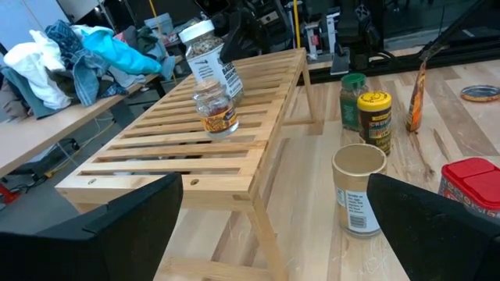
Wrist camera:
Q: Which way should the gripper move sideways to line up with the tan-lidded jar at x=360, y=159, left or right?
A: right
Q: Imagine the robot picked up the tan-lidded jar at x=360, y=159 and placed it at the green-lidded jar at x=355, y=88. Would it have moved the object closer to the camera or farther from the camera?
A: farther
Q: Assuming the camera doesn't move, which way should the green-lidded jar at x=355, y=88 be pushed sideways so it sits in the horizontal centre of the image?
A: left
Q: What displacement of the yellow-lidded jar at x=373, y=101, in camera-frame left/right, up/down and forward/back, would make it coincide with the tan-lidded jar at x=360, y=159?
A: left by 4.5cm, down by 8.4cm, back by 5.8cm
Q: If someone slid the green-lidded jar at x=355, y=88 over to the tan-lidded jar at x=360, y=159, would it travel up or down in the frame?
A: down
